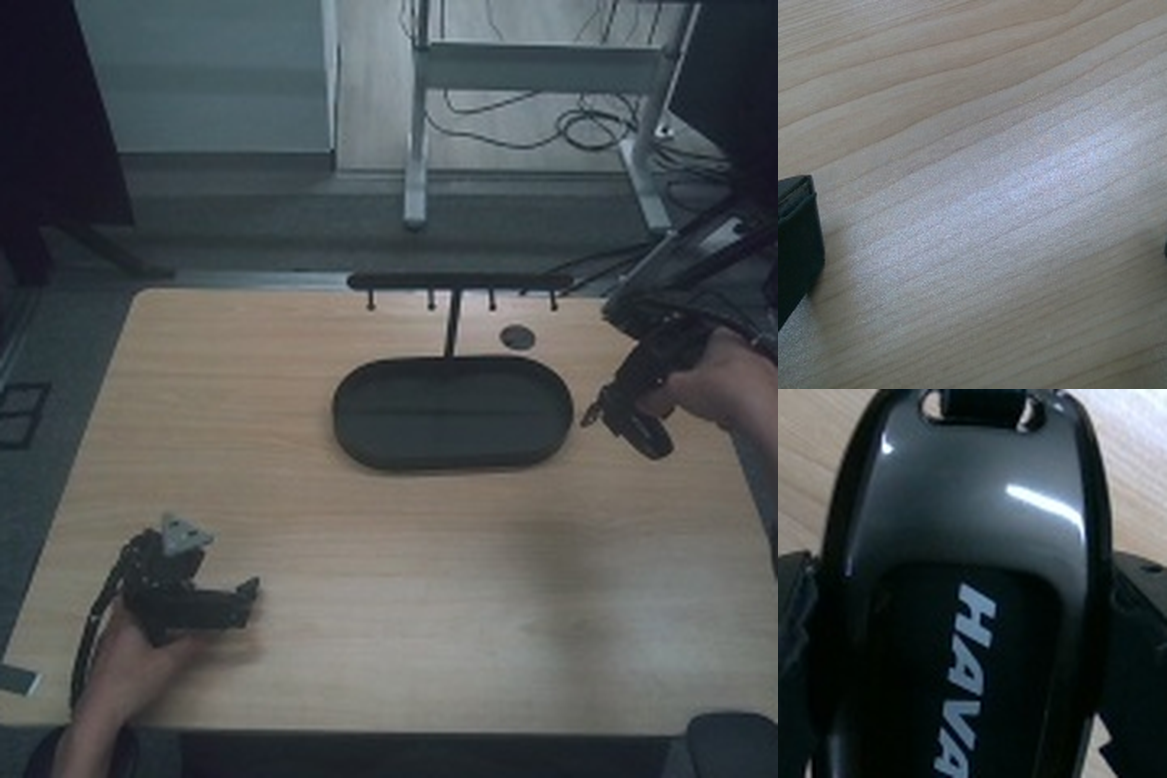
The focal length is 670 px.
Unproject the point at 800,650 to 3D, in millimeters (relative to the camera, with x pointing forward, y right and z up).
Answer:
(81, -21, -8)

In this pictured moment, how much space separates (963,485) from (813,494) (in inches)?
7.16

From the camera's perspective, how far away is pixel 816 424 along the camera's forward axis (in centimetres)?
24.9

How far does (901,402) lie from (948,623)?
0.03 m

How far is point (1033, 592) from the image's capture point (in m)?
0.09

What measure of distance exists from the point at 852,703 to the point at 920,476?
32mm

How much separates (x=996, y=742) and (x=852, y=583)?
2.9cm

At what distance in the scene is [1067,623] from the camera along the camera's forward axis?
8.9 centimetres

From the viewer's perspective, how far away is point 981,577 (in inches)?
3.41

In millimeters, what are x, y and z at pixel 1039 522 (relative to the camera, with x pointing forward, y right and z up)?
(87, 8, 8)

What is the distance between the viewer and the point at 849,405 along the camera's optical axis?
24.7 centimetres

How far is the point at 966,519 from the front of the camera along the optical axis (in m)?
0.09

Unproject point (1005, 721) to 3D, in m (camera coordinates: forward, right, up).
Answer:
(0.092, 0.004, -0.019)

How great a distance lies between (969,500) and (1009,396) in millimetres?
15

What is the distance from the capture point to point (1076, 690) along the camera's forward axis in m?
0.09

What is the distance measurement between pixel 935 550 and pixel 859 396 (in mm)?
178

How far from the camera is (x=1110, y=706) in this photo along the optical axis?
95 mm

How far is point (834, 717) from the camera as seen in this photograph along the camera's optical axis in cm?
9.2
